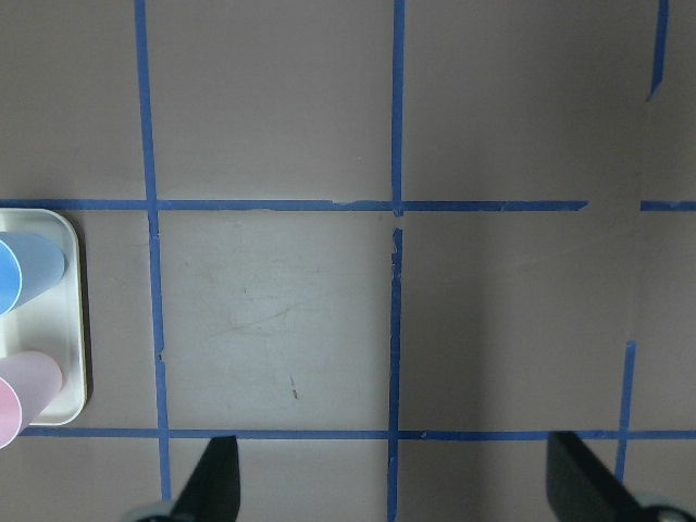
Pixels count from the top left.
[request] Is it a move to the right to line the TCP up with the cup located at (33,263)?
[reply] No.
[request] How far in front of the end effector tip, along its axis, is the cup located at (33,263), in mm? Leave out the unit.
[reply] 281
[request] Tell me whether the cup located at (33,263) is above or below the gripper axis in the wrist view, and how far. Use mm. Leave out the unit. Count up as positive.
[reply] 25
